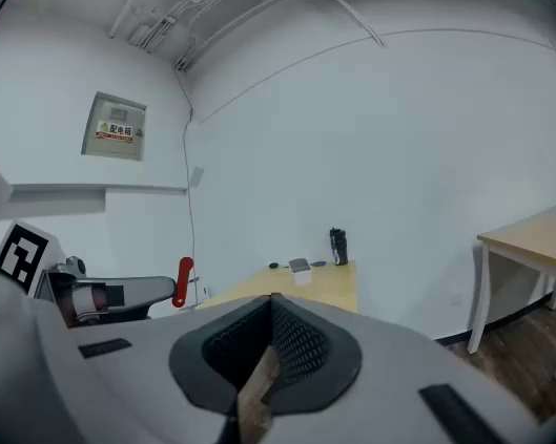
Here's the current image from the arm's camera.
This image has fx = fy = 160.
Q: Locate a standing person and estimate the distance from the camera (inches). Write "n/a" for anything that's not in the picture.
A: n/a
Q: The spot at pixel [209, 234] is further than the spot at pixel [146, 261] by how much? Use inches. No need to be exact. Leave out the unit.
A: 14
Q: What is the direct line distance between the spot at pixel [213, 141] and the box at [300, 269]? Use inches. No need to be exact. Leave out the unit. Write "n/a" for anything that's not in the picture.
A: 48
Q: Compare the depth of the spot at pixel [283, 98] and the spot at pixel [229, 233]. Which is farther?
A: spot at pixel [229, 233]
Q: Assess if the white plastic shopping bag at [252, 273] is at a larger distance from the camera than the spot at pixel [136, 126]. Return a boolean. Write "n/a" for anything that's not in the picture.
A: n/a
